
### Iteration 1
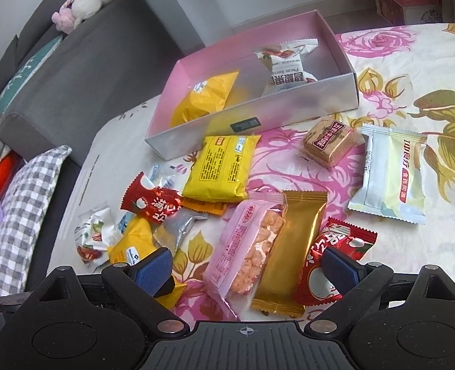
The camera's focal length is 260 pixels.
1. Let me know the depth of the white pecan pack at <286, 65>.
Approximately 25.1cm
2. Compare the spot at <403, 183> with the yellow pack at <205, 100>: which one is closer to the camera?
The spot at <403, 183>
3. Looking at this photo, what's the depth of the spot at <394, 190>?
Approximately 17.1cm

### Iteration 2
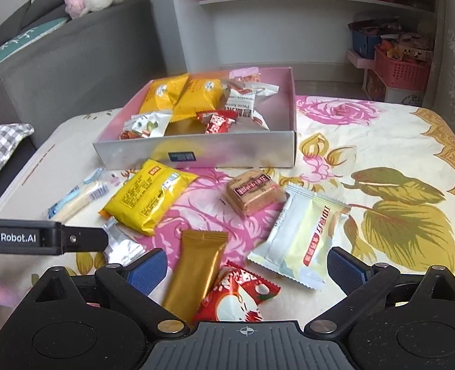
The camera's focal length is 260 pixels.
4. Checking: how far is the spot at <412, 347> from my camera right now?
Approximately 3.9cm
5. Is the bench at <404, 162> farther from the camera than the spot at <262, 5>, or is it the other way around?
The spot at <262, 5>
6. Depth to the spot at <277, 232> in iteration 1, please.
Approximately 19.6cm
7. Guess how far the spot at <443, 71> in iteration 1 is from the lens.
Approximately 20.6cm
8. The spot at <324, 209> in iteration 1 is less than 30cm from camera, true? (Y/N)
Y
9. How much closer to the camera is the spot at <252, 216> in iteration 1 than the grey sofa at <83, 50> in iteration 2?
41.9cm
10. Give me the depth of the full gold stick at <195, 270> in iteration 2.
Approximately 19.3cm
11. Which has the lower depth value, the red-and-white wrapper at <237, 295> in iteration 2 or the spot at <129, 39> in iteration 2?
The red-and-white wrapper at <237, 295> in iteration 2
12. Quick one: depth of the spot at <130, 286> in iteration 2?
Approximately 7.6cm
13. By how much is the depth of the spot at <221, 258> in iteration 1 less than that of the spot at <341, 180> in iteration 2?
5.8cm
